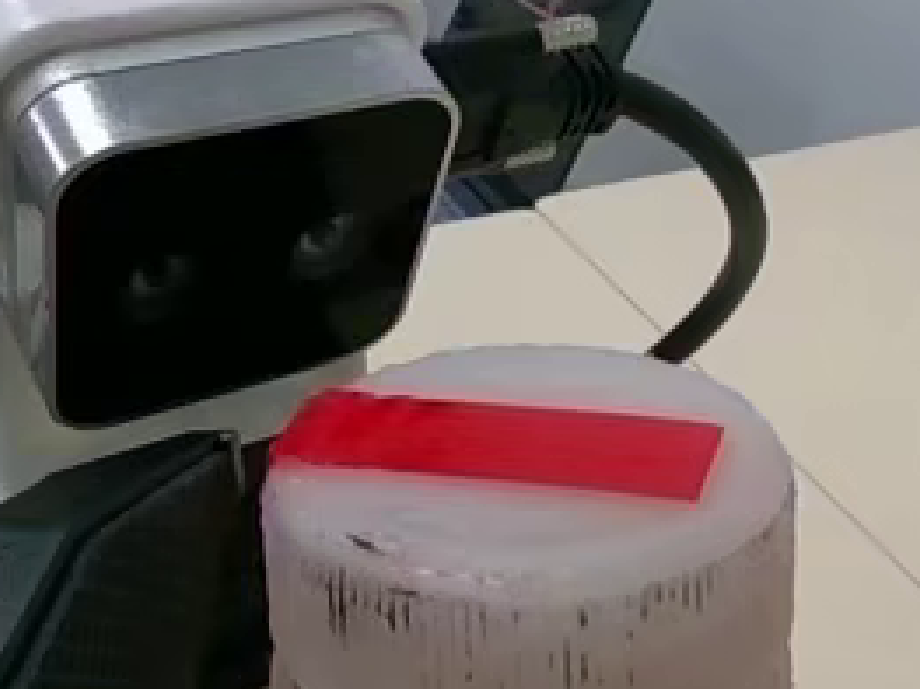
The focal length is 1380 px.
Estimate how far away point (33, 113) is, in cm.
11.1
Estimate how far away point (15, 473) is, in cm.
14.7
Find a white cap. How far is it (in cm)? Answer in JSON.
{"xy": [463, 620], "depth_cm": 8.0}
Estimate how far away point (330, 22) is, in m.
0.126
